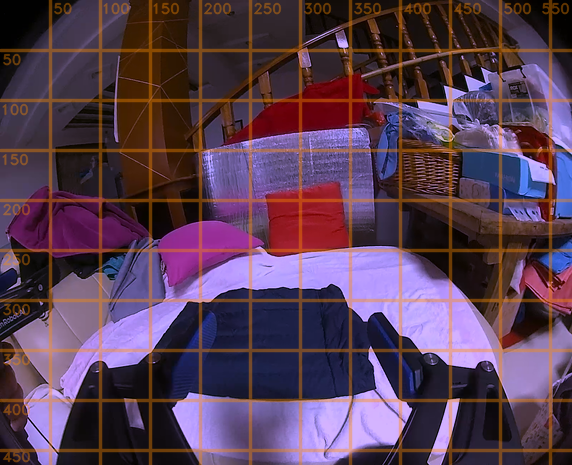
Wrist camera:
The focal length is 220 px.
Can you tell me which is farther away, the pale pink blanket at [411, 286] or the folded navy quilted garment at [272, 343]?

My answer is the pale pink blanket.

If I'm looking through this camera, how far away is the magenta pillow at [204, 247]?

815mm or so.

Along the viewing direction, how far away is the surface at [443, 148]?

Its depth is about 621mm.

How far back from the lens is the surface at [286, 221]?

Maybe 1143mm.

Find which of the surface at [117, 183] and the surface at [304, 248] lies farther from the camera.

The surface at [117, 183] is deeper.

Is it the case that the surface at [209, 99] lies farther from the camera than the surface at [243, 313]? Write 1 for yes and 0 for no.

1

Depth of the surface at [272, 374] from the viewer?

385mm.

